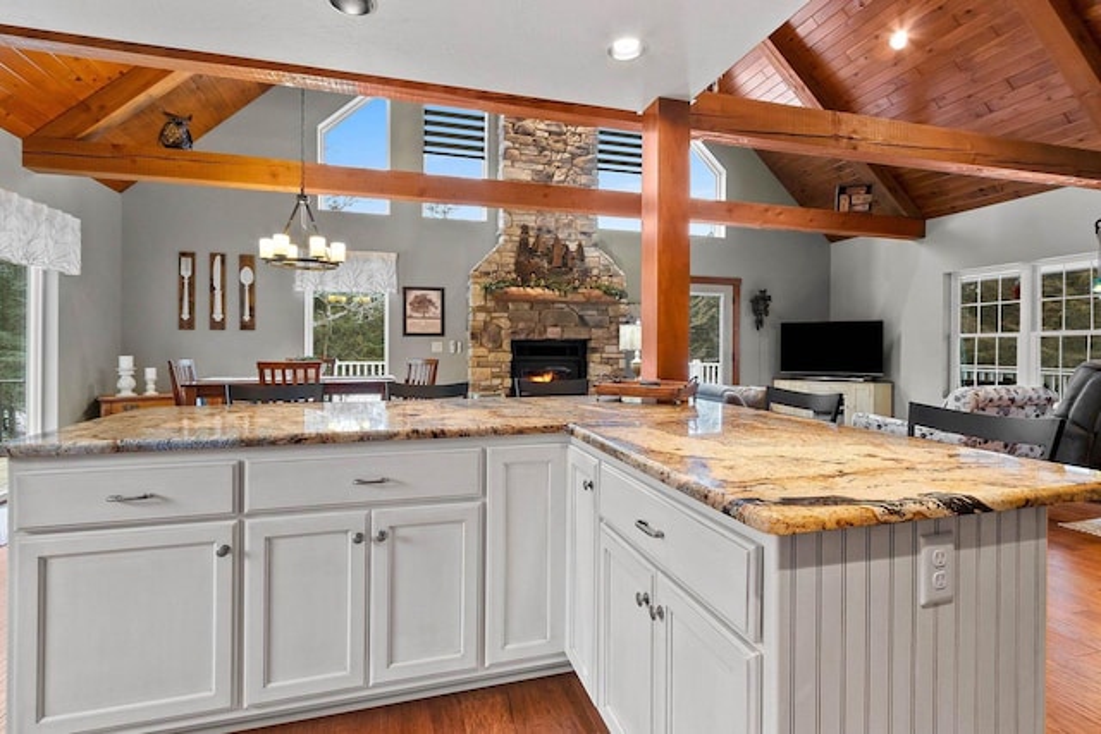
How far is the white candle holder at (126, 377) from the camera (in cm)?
593.0
